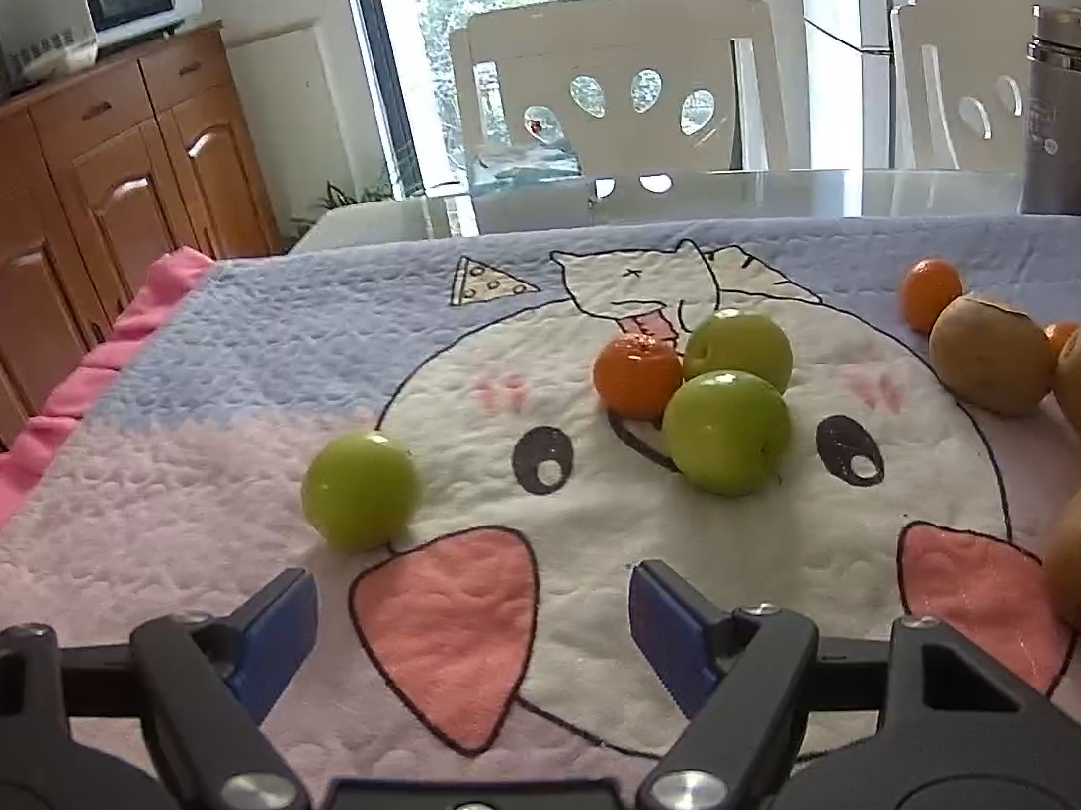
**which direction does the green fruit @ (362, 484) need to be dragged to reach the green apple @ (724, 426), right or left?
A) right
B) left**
A

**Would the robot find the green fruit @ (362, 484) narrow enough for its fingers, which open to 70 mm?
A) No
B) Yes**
B

